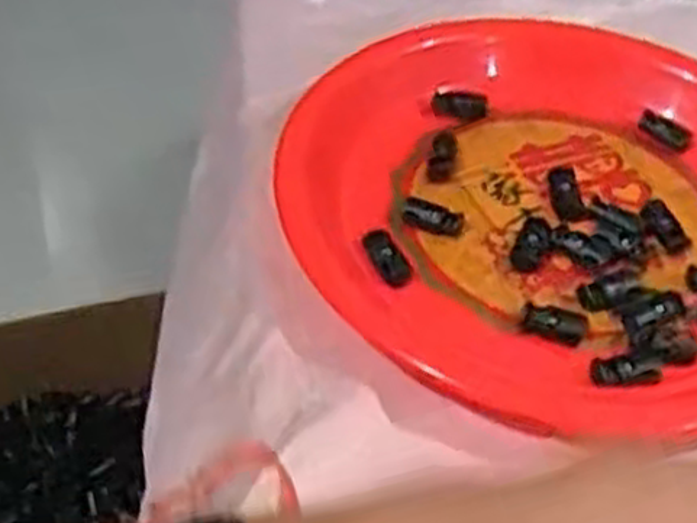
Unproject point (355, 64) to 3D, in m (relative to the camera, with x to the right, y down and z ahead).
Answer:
(0.004, -0.094, 0.517)

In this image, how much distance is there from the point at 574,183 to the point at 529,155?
0.030 meters

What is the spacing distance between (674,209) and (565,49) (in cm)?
10.5

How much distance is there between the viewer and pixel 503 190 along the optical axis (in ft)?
1.630

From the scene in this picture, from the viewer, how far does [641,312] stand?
1.470 ft

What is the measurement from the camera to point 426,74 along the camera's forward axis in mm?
536

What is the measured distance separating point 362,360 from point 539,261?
3.82 inches

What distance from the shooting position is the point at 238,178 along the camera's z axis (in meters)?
0.514

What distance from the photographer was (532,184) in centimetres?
49.9

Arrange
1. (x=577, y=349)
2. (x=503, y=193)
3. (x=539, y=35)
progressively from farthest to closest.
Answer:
(x=539, y=35), (x=503, y=193), (x=577, y=349)

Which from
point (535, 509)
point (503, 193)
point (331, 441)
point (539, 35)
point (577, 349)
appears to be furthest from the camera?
point (539, 35)

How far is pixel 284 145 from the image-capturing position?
0.504 meters

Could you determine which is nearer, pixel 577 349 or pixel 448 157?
pixel 577 349

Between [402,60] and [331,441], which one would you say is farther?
[402,60]

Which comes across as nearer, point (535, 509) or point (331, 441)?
point (535, 509)

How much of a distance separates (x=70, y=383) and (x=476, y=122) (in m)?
0.489

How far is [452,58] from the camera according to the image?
538 millimetres

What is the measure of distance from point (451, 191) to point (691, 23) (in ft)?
0.777

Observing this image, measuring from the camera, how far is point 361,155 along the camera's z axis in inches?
20.55

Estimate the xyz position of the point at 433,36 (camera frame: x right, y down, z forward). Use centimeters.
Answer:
(4.3, -11.3, 54.4)

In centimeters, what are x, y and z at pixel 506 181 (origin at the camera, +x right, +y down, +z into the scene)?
(7.3, -3.7, 50.0)

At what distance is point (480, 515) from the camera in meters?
0.254

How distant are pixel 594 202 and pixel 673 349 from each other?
0.289 ft
